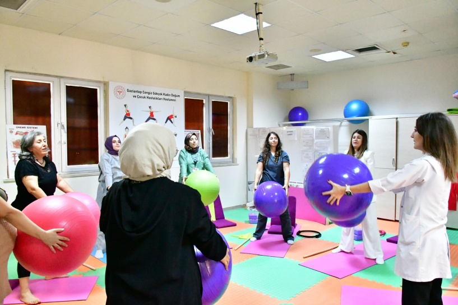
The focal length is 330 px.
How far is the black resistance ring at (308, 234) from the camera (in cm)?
501.6
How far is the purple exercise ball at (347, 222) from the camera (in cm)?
304.1
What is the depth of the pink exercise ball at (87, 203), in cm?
283.8
